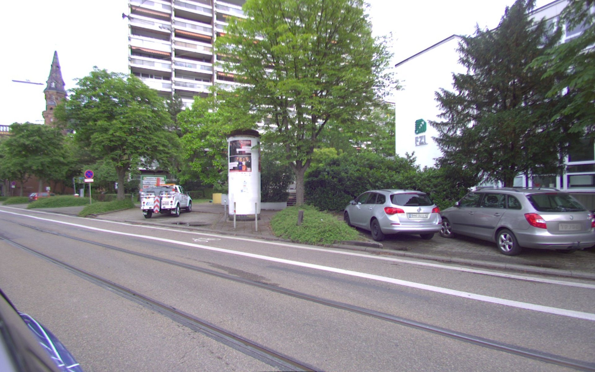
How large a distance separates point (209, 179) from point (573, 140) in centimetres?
3544

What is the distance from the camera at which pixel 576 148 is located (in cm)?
1121

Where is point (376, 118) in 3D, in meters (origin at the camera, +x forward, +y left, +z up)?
(12.04, -3.26, 2.51)

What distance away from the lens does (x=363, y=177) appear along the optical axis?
16.0m

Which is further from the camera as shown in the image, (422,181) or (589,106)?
(422,181)

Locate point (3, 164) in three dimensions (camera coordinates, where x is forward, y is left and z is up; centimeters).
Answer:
(4770, 4468, 310)

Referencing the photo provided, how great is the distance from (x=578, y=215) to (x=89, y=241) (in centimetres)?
1260

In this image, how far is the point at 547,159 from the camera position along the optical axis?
35.9 feet

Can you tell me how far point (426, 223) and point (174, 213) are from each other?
13.6 meters

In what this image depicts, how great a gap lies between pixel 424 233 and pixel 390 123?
4058cm

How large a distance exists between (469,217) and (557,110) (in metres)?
5.44

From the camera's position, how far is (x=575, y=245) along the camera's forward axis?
20.5 feet

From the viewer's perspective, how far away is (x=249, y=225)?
1337cm

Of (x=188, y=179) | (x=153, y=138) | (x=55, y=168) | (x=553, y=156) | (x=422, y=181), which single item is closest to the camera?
(x=553, y=156)

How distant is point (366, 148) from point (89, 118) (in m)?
43.0

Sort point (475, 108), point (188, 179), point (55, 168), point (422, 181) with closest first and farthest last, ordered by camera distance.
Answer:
point (475, 108) → point (422, 181) → point (188, 179) → point (55, 168)

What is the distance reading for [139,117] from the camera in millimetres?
22459

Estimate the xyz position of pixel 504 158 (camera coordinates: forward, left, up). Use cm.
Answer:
(1134, -775, 94)

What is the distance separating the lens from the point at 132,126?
72.2 feet

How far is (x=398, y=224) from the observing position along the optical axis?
8266 millimetres

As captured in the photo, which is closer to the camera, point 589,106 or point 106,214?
point 589,106

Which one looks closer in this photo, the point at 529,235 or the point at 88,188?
the point at 529,235

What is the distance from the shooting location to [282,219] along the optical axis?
1163 cm
